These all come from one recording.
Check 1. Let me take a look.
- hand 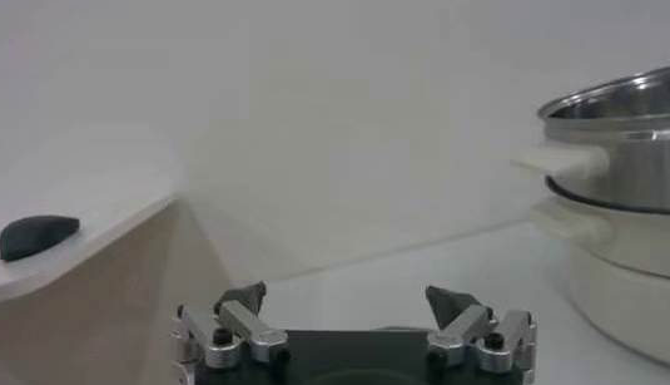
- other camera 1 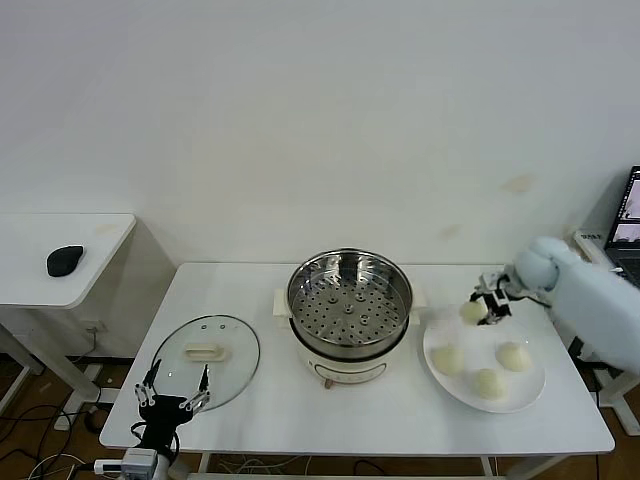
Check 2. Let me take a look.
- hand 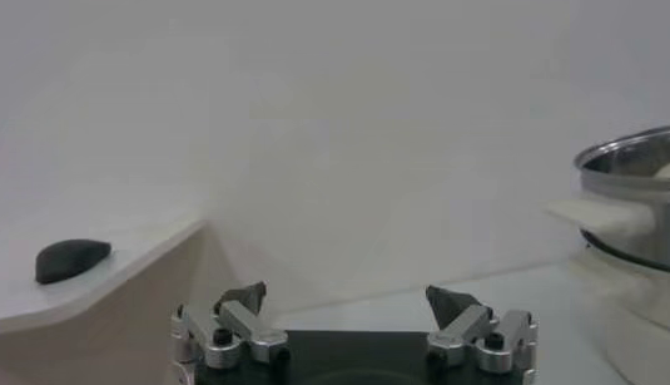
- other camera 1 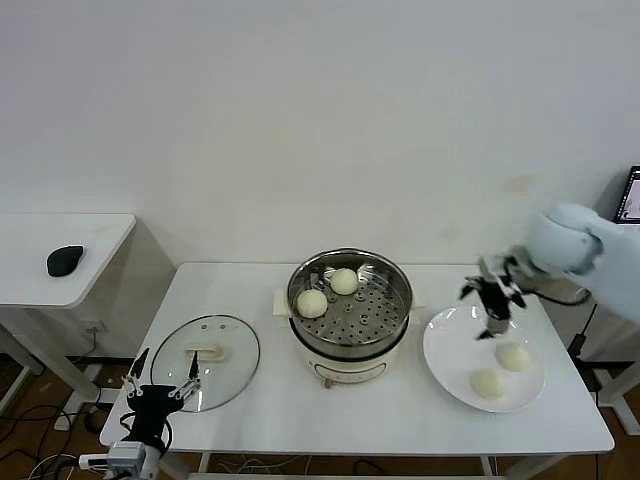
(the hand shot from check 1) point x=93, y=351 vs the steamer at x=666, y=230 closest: steamer at x=666, y=230
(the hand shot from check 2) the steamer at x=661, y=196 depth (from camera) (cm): 31.2
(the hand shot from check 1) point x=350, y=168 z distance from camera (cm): 68.5
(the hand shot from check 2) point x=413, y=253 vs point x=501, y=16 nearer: point x=501, y=16
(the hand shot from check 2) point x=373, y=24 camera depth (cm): 62.4
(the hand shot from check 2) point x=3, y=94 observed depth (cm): 68.3
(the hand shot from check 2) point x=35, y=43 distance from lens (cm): 66.1
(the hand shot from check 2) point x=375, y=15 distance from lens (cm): 62.1
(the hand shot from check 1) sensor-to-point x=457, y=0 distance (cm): 61.1
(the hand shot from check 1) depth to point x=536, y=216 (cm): 41.8
